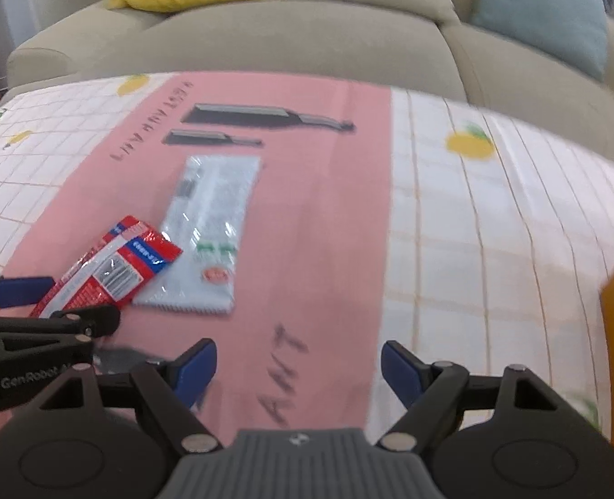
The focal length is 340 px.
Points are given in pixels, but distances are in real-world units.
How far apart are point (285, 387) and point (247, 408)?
2.2cm

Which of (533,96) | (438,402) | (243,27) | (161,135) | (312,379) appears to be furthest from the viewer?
(243,27)

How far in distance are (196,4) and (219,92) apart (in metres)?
0.560

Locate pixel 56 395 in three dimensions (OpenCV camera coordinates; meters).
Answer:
(-0.063, 0.036, 0.062)

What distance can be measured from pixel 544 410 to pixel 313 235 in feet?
0.557

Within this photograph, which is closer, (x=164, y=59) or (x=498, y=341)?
(x=498, y=341)

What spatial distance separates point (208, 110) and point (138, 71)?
0.222 metres

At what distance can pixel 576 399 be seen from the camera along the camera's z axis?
0.475 ft

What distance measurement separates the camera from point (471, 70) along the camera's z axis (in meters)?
0.463

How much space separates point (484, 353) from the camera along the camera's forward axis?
168mm

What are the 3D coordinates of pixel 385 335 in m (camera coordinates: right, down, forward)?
(0.042, 0.045, 0.175)

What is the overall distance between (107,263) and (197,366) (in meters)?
0.117

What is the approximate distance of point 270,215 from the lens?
225mm

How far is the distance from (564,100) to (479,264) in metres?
0.485

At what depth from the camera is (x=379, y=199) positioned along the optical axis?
23.9 cm

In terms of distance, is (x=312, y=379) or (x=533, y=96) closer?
(x=312, y=379)

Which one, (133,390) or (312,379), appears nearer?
(133,390)

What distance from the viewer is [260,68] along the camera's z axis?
39.6 centimetres

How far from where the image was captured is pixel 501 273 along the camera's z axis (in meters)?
0.202

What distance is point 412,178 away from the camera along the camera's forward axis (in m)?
0.257

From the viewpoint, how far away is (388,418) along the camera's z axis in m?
0.146

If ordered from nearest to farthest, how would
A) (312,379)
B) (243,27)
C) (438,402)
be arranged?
(438,402), (312,379), (243,27)

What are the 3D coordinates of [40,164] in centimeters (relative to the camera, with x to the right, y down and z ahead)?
(-28.1, -9.4, 27.0)
